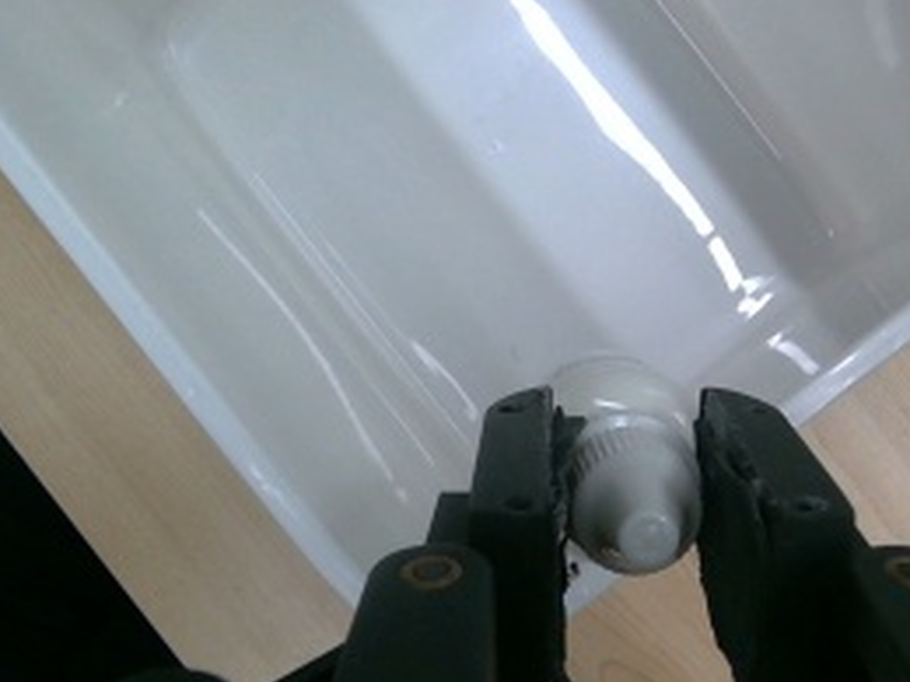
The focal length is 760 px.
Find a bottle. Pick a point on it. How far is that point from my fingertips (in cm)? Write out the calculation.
Where the fingertips would meet: at (625, 456), depth ~ 11.2 cm
Bottle: at (624, 501), depth ~ 9.3 cm
Forward = object depth - fingertip depth = 9.3 - 11.2 = -1.9 cm
Right of the fingertips ~ -0.2 cm
Down from the fingertips ~ 0.5 cm
Straight-line distance = sqrt(forward**2 + right**2 + down**2) = sqrt((-1.9)**2 + (-0.2)**2 + 0.5**2) = 2.0 cm
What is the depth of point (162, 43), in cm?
27.0
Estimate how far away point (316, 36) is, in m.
0.268
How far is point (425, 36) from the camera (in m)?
0.266
